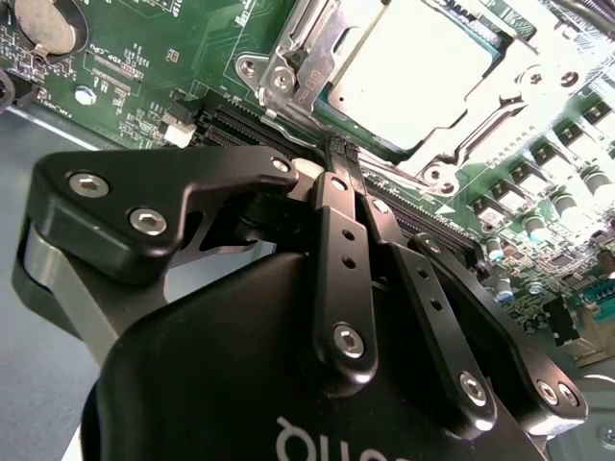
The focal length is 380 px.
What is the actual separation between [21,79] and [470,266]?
0.208 metres

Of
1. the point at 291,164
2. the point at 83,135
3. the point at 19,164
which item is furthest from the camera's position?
the point at 83,135

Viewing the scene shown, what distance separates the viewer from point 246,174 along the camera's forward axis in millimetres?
104

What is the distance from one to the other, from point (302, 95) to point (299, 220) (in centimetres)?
4.7

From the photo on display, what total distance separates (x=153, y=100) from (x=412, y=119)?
0.102 metres

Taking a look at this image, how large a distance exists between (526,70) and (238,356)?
0.410ft

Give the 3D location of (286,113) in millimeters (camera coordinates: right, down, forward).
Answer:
(-7, -44, 146)

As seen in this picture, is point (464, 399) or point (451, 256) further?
point (451, 256)

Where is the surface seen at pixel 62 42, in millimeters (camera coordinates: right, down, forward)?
(-86, -66, 134)

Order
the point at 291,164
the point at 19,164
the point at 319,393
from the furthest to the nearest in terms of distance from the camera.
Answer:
the point at 19,164
the point at 291,164
the point at 319,393

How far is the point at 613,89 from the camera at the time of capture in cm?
12.8

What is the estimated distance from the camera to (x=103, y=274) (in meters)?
0.072

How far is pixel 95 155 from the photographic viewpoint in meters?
0.080

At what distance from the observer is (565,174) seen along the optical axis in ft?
0.501

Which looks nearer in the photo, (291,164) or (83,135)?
(291,164)

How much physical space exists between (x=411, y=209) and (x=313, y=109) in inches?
2.62

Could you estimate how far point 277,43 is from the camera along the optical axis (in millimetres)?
127

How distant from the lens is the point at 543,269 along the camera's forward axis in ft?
0.630

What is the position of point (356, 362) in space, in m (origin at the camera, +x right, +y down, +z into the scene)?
(0.009, 0.023, 0.066)

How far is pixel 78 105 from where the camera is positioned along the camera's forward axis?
0.518ft

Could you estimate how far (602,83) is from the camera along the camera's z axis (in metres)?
0.127

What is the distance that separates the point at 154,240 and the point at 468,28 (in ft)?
0.366

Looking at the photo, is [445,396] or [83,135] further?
[83,135]
